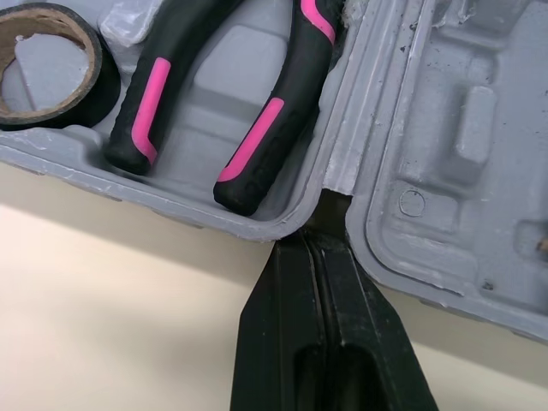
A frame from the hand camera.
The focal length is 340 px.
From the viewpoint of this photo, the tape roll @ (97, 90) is 89 millimeters away.
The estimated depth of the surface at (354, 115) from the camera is 82 millimeters.
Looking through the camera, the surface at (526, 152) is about 100 millimeters away.
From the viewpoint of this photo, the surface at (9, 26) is 94 millimeters away.
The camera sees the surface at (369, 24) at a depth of 89 millimeters.
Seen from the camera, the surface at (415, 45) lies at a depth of 90 millimeters.
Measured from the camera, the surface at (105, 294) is 95 millimeters away.
